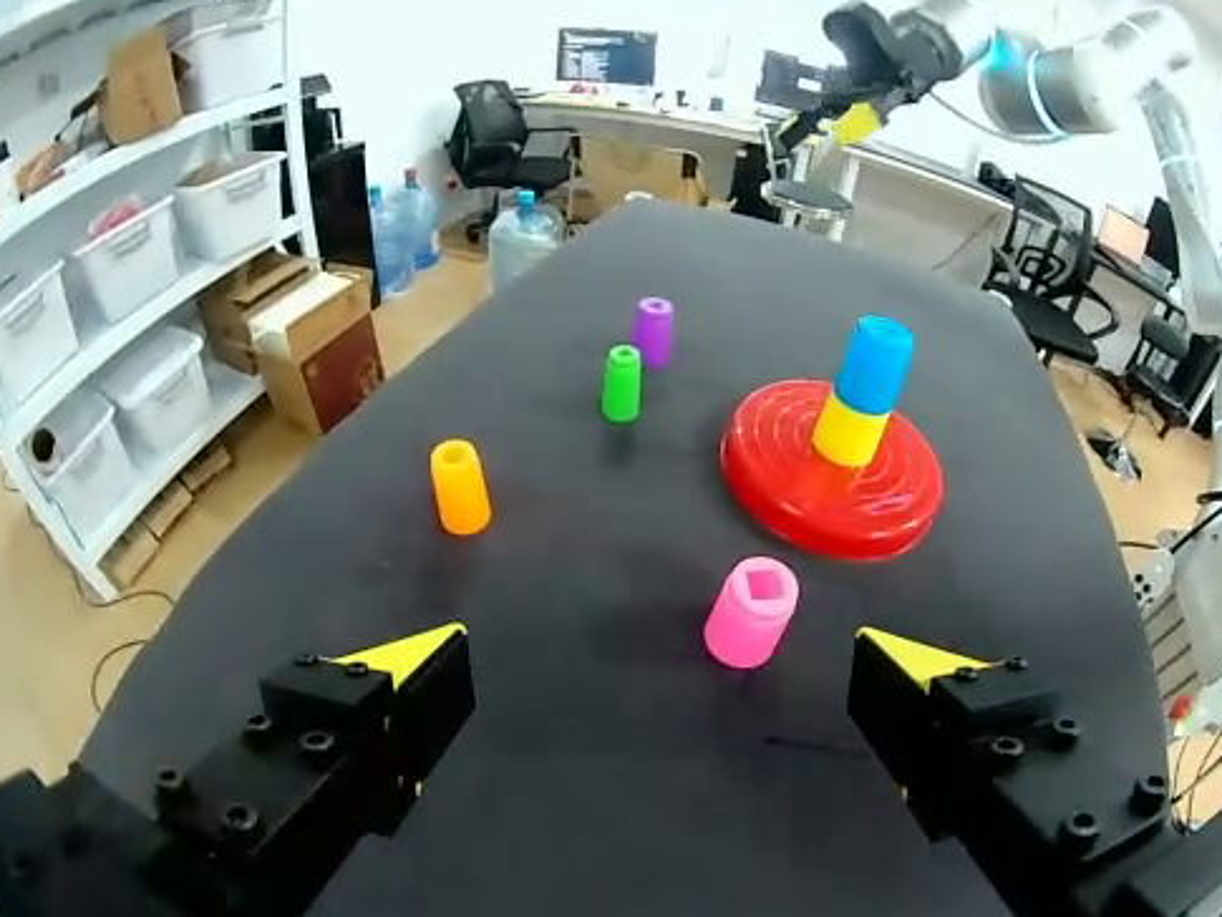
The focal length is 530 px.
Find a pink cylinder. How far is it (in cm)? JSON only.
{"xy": [752, 613], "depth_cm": 24.0}
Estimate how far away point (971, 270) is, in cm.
251.6
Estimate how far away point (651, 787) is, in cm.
21.1
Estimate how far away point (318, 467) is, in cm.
32.6
